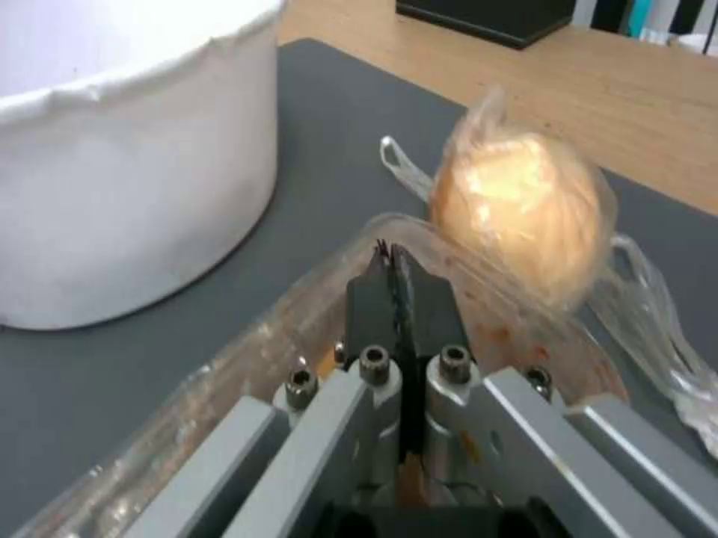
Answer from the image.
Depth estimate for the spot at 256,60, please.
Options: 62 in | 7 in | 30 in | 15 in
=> 7 in
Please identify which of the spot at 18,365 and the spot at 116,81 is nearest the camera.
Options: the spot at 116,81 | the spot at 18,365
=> the spot at 116,81
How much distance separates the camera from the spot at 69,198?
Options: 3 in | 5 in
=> 5 in
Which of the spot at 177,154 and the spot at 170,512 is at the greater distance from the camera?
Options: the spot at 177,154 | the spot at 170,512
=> the spot at 177,154
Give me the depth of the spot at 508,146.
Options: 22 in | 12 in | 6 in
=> 6 in
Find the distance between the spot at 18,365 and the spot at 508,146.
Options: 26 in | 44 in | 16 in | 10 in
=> 10 in
